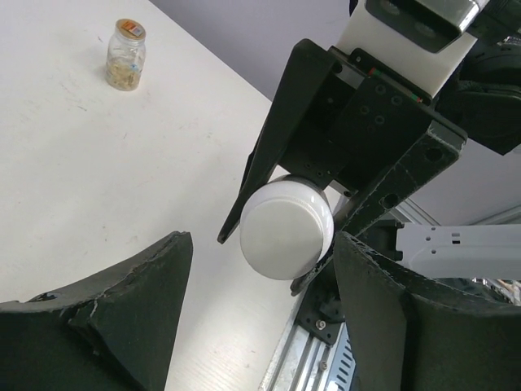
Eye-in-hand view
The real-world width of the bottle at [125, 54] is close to 51 millimeters.
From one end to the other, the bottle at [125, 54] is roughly 102 millimeters.
